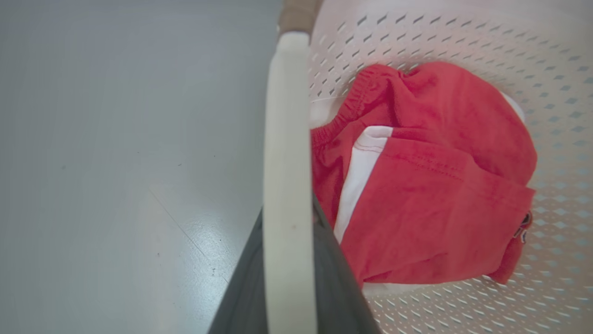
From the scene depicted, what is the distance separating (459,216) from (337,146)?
0.305 ft

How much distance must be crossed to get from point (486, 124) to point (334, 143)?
0.395 ft

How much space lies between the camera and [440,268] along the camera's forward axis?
0.16 m

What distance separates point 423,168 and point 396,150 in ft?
0.07

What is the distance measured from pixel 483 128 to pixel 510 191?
1.97 inches

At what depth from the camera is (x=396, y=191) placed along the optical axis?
147mm

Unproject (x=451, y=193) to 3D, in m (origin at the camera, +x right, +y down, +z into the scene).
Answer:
(0.101, 0.021, 0.143)

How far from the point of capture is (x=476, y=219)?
0.15 meters

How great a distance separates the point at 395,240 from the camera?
14.8cm

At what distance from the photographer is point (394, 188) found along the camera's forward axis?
14.7 centimetres

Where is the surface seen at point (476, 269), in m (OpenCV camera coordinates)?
(0.138, 0.083, 0.166)

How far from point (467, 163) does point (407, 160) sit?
0.122 feet

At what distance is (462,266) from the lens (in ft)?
0.53

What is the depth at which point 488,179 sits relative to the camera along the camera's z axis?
0.488ft

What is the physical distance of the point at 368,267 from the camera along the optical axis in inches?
5.99

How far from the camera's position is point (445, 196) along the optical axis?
14.3 centimetres

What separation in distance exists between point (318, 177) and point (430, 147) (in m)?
0.08

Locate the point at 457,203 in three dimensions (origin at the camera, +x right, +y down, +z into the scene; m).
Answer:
(0.105, 0.028, 0.144)
